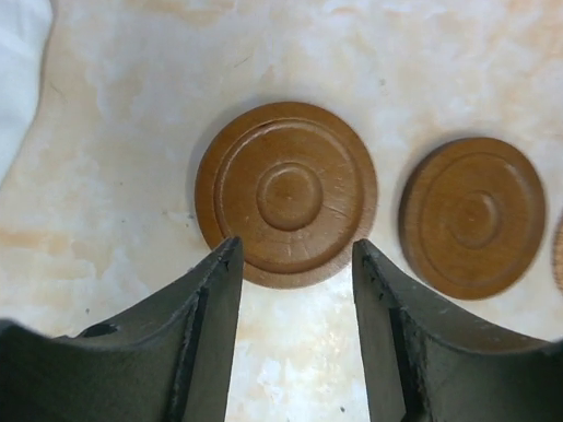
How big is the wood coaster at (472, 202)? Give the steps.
Actual size ≈ 10.8 cm
Edge pixels: (472, 138), (472, 299)
Size in the image = 299 - 138 = 161 px
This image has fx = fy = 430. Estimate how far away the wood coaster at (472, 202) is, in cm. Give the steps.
Depth = focal length · actual size / size in the image = 430 · 10.8 / 161 = 28.8 cm
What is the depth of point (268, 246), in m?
0.251
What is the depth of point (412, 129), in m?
0.276
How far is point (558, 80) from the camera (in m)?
0.301
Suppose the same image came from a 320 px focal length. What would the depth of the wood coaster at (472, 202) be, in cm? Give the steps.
Depth = focal length · actual size / size in the image = 320 · 10.8 / 161 = 21.5 cm
